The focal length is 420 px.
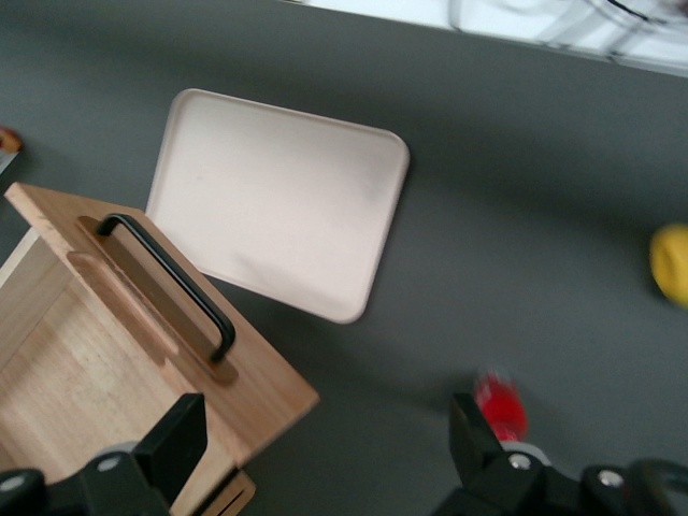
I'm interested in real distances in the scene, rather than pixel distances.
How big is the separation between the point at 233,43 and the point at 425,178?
356 millimetres

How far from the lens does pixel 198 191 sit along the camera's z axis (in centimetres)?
63.7

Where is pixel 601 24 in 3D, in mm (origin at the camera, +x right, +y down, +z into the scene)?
(306, -284, 497)

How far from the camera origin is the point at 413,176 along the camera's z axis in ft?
1.82

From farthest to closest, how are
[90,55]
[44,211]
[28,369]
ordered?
[90,55] > [28,369] > [44,211]

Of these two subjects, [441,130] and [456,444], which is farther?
[441,130]

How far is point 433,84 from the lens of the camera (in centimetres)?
54.8

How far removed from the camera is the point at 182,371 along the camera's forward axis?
10.33 inches

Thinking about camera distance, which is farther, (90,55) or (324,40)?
(90,55)

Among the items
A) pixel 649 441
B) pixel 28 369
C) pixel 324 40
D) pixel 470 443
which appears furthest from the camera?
pixel 324 40

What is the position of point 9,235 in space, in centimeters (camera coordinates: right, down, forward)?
(-60.5, -4.0, 73.0)

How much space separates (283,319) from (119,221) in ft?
0.98

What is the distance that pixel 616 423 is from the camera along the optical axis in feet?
1.64

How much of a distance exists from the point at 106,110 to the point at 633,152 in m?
0.77

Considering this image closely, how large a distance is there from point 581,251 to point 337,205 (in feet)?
1.04

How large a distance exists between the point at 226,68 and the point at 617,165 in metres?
0.55

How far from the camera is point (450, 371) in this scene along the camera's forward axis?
548mm

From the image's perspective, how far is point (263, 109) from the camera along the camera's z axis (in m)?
0.61

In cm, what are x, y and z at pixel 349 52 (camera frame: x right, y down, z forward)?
(0.1, -28.8, 57.5)

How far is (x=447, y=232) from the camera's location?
0.55 meters

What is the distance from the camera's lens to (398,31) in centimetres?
55.8

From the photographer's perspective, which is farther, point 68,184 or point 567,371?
point 68,184

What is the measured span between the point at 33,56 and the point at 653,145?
0.96 m
